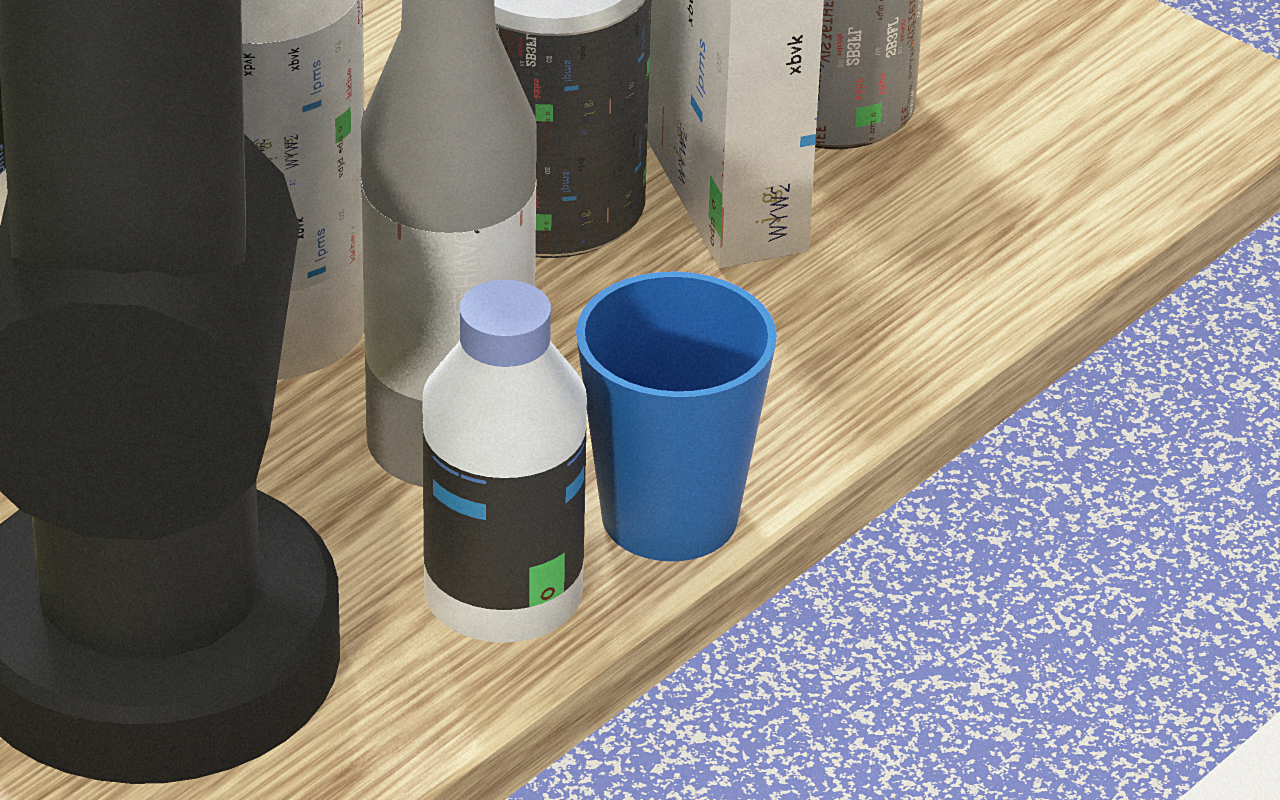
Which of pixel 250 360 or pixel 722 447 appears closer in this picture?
pixel 250 360

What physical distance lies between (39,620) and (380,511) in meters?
0.151

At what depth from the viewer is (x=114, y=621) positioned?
4.938 ft

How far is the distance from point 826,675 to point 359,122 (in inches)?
52.25

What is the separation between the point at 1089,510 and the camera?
10.019ft

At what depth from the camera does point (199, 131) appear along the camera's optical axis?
4.567 ft

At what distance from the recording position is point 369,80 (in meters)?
1.830

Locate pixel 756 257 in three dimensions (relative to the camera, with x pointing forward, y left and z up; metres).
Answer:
(1.743, -0.044, 0.054)

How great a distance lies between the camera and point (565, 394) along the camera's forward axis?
1.531 metres

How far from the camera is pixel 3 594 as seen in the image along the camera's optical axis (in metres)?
1.538

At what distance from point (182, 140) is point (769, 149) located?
37.3 centimetres

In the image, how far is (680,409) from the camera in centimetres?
155.5

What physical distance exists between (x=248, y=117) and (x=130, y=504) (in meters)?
0.205

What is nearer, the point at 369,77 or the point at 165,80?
the point at 165,80

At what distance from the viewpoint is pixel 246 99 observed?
1.603 metres

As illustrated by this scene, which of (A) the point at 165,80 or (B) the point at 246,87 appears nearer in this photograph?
(A) the point at 165,80

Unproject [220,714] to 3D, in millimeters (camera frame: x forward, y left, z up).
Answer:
(1503, 137, -103)
